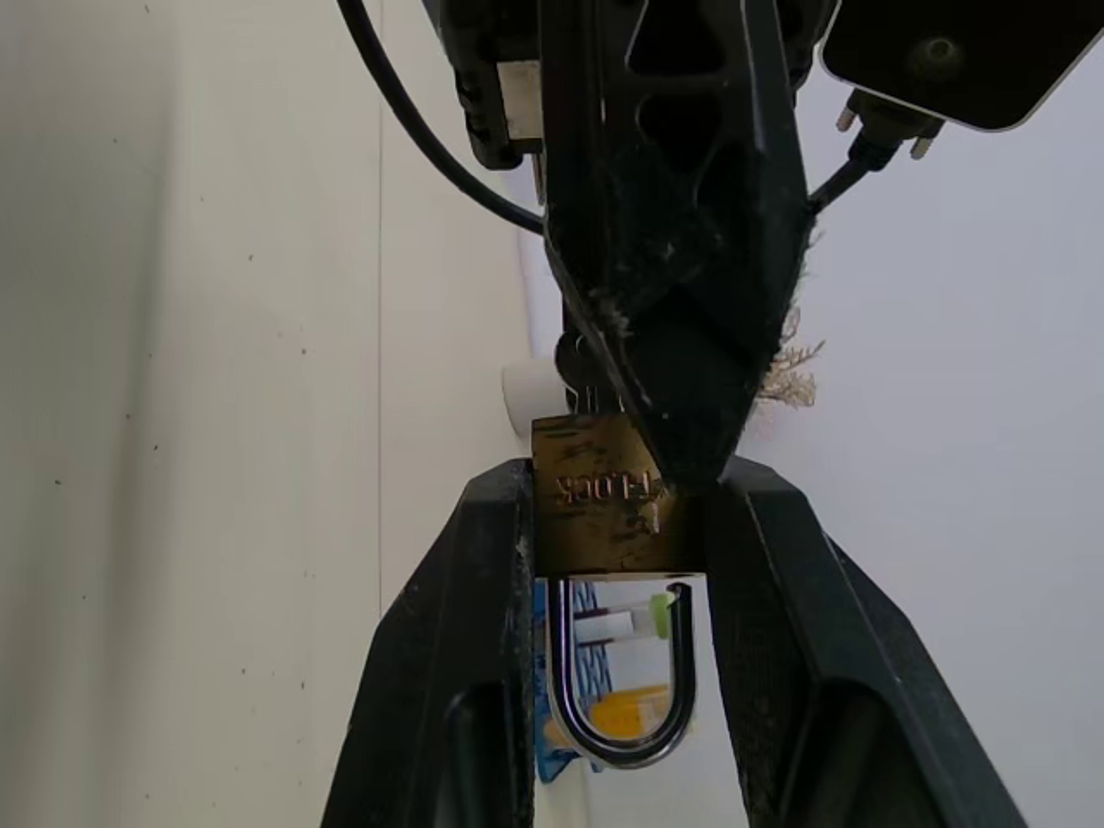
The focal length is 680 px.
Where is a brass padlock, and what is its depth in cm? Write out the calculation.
Position in the image: (611, 521)
Endpoints: (613, 415), (620, 577)
Size in pixels = sqrt((620 - 613)^2 + (577 - 415)^2) = 162 px
Real size: about 2.2 cm
Depth = focal length * real size / size in pixels = 680 * 2.2 / 162 = 9.2 cm
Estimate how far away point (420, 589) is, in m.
0.070
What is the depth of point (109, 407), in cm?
19.3
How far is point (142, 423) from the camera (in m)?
0.203
